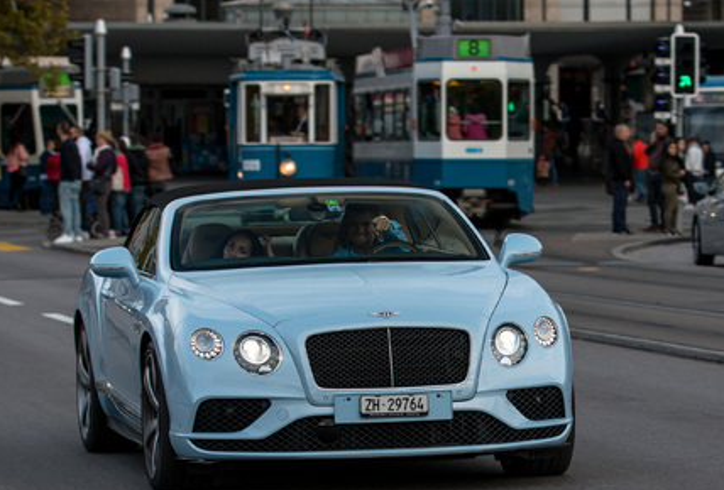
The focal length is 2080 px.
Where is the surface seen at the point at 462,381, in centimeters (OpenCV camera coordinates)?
(42, 56, 861)

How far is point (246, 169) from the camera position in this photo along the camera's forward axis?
38932mm

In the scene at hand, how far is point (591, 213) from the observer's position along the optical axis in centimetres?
4497

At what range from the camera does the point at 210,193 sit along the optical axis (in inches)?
402

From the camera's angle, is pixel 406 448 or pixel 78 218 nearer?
pixel 406 448

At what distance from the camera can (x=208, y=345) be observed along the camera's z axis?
340 inches

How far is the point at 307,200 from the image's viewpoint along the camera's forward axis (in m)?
10.1

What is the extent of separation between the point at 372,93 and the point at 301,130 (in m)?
1.76

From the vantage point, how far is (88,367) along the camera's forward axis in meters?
10.7

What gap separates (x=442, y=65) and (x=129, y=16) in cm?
4436

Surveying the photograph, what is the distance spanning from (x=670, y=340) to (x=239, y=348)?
846 centimetres

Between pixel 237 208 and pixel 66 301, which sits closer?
pixel 237 208

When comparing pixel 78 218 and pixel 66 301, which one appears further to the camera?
pixel 78 218

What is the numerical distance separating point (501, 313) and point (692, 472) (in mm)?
1373

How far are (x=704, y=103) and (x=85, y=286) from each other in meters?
44.1

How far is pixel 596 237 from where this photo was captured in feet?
111

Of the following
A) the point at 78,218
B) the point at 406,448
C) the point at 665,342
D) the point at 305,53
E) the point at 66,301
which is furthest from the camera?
the point at 305,53

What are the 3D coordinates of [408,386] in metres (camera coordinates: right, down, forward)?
(0.19, 0.58, 8.55)

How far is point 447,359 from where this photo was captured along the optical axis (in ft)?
28.2

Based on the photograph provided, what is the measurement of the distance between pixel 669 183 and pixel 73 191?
9.73 metres

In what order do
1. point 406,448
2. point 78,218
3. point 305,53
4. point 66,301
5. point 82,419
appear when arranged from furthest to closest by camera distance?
point 305,53 > point 78,218 > point 66,301 > point 82,419 > point 406,448

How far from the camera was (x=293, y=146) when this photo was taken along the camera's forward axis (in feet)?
129

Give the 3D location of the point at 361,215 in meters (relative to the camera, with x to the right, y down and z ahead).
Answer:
(0.00, -0.14, 9.94)
